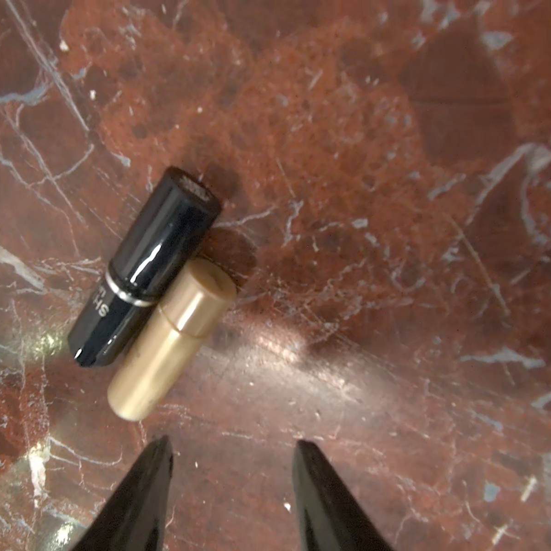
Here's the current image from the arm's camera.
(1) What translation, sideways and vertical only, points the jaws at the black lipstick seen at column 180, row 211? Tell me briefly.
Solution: Shift 15 mm to the left and 64 mm up.
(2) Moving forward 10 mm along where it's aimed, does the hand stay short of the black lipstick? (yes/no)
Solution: yes
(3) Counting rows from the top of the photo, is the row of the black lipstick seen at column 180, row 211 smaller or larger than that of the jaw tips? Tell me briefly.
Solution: The row number is smaller for the black lipstick seen at column 180, row 211.
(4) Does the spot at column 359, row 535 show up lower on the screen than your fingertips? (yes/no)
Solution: Yes.
